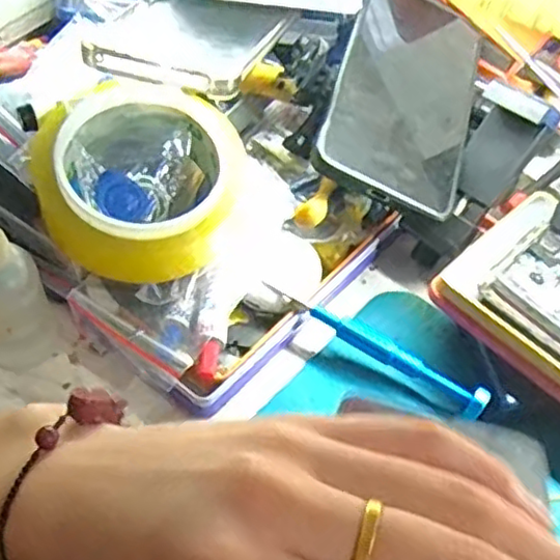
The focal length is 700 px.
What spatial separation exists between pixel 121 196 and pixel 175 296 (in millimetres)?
57

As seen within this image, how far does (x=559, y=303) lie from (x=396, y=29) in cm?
21.9

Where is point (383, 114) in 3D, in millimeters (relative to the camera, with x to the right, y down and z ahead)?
(53, -86, 382)

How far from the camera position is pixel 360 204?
0.411m

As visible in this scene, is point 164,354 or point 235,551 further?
point 164,354

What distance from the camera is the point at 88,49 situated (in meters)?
0.327

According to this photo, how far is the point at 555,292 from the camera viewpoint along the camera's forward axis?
0.351 meters

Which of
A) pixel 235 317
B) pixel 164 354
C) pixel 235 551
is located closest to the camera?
pixel 235 551

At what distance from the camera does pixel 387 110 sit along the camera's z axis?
385mm

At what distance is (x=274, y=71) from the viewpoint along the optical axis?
0.409 meters

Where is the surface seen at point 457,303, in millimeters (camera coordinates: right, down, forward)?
(84, 12, 348)

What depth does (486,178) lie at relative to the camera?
0.382 meters

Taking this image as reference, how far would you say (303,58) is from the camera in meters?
0.395

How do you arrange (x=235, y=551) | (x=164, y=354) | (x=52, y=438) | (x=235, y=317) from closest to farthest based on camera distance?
(x=235, y=551) < (x=52, y=438) < (x=164, y=354) < (x=235, y=317)

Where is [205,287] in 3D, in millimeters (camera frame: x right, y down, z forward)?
(-38, 4, 349)

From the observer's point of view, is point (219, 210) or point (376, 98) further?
point (376, 98)

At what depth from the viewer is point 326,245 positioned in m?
0.392

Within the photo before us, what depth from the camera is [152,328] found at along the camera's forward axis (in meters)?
0.339

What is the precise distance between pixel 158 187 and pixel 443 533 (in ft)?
0.782

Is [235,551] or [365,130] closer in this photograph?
[235,551]

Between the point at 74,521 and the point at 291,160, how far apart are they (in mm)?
278

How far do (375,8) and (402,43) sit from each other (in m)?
0.030

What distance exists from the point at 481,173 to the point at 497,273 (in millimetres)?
60
